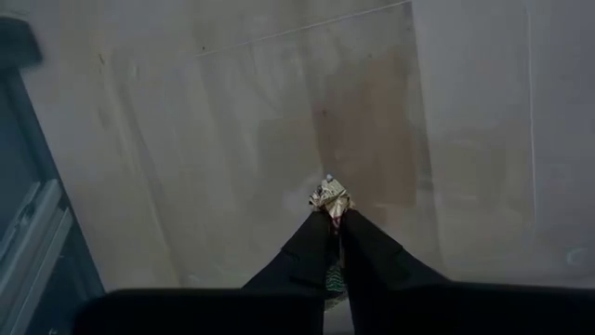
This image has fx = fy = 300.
Is the camera more than 0.07 meters away from point (475, 116)?
Yes.
Is point (412, 212) or is point (113, 251) the farther one from the camera? Use a full sentence.
Comparing point (113, 251) and point (412, 212), the more distant object is point (113, 251).
In this picture, how far from the camera is point (216, 218)? Use a full sentence.
The distance between the lens and point (216, 218) is 0.154 meters.
Compute the norm of the vector from point (153, 187) to point (475, 116). Use a full sentence.
Point (475, 116) lies at a distance from point (153, 187) of about 0.153 meters.
At what distance from the camera does point (153, 187) appear? Use a full sentence.
The depth of point (153, 187) is 0.157 meters.
Depth reading at point (110, 130)? Use a full sentence.
The camera depth at point (110, 130) is 0.154 meters.
Compute the depth of point (277, 160) in camera coordinates. Use a full sentence.
Point (277, 160) has a depth from the camera of 0.139 meters.
distance point (110, 130) and point (277, 160)
Tell me briefly.
Straight-line distance, point (110, 130) to point (277, 160): 0.090 meters.
